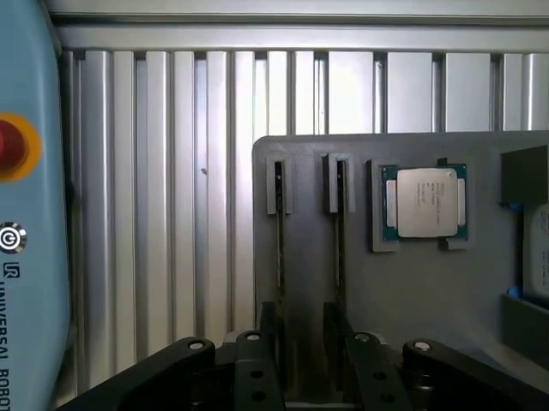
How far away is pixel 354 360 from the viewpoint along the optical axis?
0.092 meters

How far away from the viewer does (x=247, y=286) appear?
0.227 metres

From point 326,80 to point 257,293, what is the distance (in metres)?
0.149

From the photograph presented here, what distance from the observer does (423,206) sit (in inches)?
8.07

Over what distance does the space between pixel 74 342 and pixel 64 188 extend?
0.107 metres

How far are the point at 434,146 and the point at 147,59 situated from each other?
19.9cm

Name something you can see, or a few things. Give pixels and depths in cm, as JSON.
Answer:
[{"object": "pale blue cover", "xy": [46, 201], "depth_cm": 18.5}, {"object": "ribbed counter", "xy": [171, 214], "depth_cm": 22.8}]

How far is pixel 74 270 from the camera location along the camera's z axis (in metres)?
0.225

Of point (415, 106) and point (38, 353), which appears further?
point (415, 106)

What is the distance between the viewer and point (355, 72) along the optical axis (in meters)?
0.226

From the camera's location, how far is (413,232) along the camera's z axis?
0.206m

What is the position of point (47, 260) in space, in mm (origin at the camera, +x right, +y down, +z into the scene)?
(-125, 28, 185)

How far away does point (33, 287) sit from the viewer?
18.5 centimetres

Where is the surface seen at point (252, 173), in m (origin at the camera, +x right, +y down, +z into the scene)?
(-0.014, -0.024, 0.224)

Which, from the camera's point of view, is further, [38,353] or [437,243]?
[437,243]

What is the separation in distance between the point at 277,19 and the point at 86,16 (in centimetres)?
12.8

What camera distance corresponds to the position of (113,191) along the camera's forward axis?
0.742 feet

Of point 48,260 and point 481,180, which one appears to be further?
point 481,180
